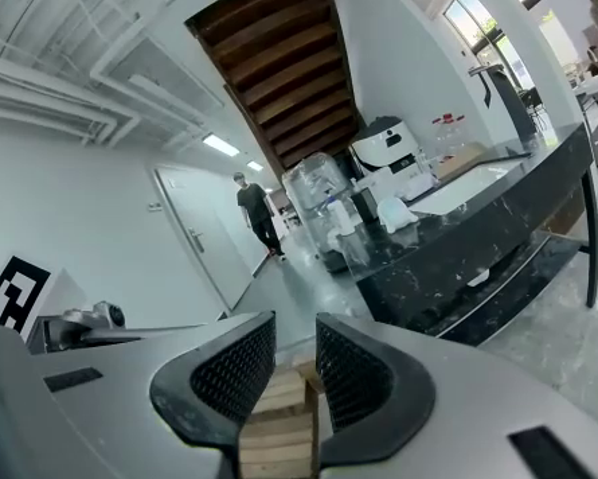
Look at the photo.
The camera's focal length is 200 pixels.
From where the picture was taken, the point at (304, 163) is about 1699 millimeters away.
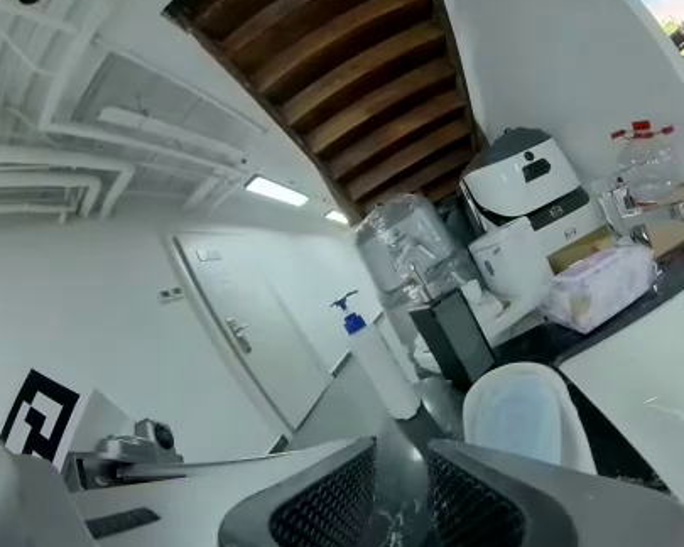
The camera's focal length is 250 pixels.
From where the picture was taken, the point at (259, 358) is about 2130 millimeters away.
